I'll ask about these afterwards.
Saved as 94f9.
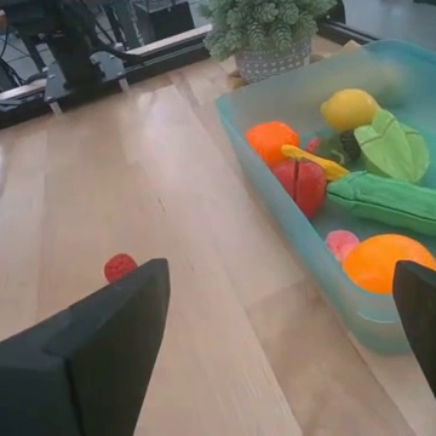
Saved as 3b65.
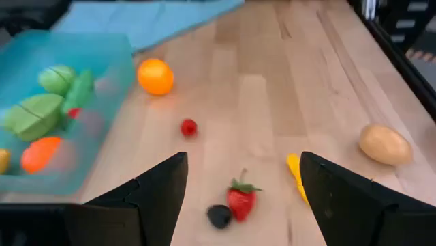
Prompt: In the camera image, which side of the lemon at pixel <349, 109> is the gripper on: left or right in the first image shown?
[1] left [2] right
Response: [1]

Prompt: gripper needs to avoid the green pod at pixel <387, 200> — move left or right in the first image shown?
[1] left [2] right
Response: [1]

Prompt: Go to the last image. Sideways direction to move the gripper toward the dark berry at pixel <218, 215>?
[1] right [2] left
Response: [2]

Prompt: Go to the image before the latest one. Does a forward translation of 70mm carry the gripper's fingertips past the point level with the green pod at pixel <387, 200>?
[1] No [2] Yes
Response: [1]

